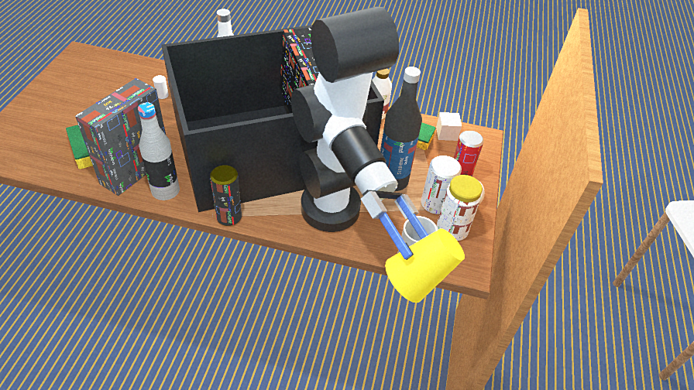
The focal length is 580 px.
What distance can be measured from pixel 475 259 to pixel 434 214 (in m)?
0.14

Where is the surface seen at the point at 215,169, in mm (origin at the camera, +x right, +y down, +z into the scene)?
(-256, -49, 1133)

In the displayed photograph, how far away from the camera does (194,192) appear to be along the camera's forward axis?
1184 millimetres

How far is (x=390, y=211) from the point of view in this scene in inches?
50.11

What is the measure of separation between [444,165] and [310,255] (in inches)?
13.22

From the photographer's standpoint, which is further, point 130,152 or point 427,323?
point 427,323

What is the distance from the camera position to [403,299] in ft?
7.04

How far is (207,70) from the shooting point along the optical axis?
1326mm

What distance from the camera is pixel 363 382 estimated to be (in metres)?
1.92

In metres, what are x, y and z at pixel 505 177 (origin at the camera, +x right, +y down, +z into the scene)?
(0.713, -0.078, 2.614)

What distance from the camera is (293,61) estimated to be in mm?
1228

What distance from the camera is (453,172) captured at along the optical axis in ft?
3.92

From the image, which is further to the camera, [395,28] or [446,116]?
[446,116]

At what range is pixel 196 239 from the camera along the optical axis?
2261mm

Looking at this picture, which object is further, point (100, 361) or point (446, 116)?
point (100, 361)

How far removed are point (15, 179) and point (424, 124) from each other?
93.4 centimetres

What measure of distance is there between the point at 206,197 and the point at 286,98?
0.30 meters
